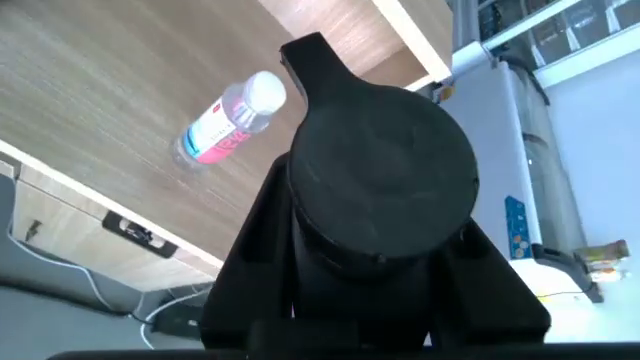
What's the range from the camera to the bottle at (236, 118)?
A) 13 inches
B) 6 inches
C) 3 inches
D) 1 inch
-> A)
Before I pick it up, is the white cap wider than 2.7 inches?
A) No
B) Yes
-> A)
